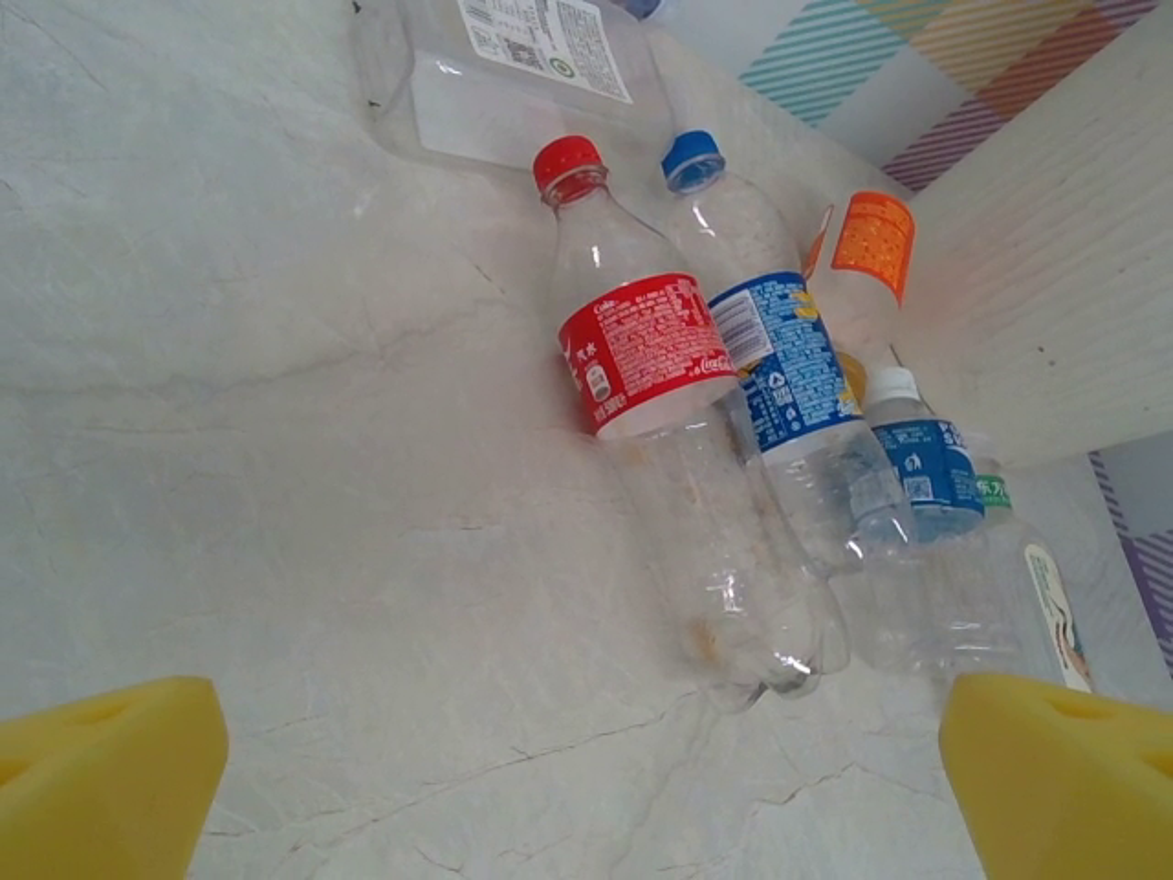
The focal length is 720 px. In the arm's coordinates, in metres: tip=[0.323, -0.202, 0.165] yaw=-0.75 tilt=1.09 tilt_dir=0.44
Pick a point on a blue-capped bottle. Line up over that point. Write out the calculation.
Blue-capped bottle: at (833, 477)
Where the gripper would land: (275, 786)
Offset right in the image ≈ 0.195 m
Offset up in the image ≈ 0.125 m
Image right, in the arm's axes = (cos(yaw), sin(yaw)) = (cos(-0.75), sin(-0.75)) = (0.732, -0.682)
Image up, in the arm's axes = (-sin(yaw), cos(yaw)) = (0.682, 0.732)
Move = offset right · image right + offset up · image up = 0.195 · (0.732, -0.682) + 0.125 · (0.682, 0.732) = (0.228, -0.041) m
Goal = tip + move = (0.323, -0.202) + (0.228, -0.041) = (0.551, -0.243) m
Length of the move = √(0.228² + (-0.041)²) = 0.232 m
Already lined up (within 0.02 m)? 0.232 ≥ 0.02, so no
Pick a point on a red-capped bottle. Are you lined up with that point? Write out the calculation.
Red-capped bottle: at (746, 600)
Where the gripper would land: (275, 786)
Offset right in the image ≈ 0.149 m
Offset up in the image ≈ 0.066 m
Image right, in the arm's axes = (cos(yaw), sin(yaw)) = (cos(-0.75), sin(-0.75)) = (0.732, -0.682)
Image up, in the arm's axes = (-sin(yaw), cos(yaw)) = (0.682, 0.732)
Move = offset right · image right + offset up · image up = 0.149 · (0.732, -0.682) + 0.066 · (0.682, 0.732) = (0.154, -0.053) m
Goal = tip + move = (0.323, -0.202) + (0.154, -0.053) = (0.477, -0.255) m
Length of the move = √(0.154² + (-0.053)²) = 0.163 m
Lined up (within 0.02 m)? 0.163 ≥ 0.02, so no
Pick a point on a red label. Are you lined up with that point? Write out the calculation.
Red label: at (646, 340)
Where the gripper would land: (275, 786)
Offset right in the image ≈ 0.089 m
Offset up in the image ≈ 0.151 m
Image right, in the arm's axes = (cos(yaw), sin(yaw)) = (cos(-0.75), sin(-0.75)) = (0.732, -0.682)
Image up, in the arm's axes = (-sin(yaw), cos(yaw)) = (0.682, 0.732)
Move = offset right · image right + offset up · image up = 0.089 · (0.732, -0.682) + 0.151 · (0.682, 0.732) = (0.168, 0.050) m
Goal = tip + move = (0.323, -0.202) + (0.168, 0.050) = (0.491, -0.152) m
Length of the move = √(0.168² + 0.050²) = 0.175 m
Lined up (within 0.02 m)? 0.175 ≥ 0.02, so no
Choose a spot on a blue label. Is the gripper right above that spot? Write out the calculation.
Blue label: at (767, 319)
Where the gripper would land: (275, 786)
Offset right in the image ≈ 0.163 m
Offset up in the image ≈ 0.194 m
Image right, in the arm's axes = (cos(yaw), sin(yaw)) = (cos(-0.75), sin(-0.75)) = (0.732, -0.682)
Image up, in the arm's axes = (-sin(yaw), cos(yaw)) = (0.682, 0.732)
Move = offset right · image right + offset up · image up = 0.163 · (0.732, -0.682) + 0.194 · (0.682, 0.732) = (0.252, 0.031) m
Goal = tip + move = (0.323, -0.202) + (0.252, 0.031) = (0.575, -0.171) m
Length of the move = √(0.252² + 0.031²) = 0.254 m
Lined up (within 0.02 m)? 0.254 ≥ 0.02, so no
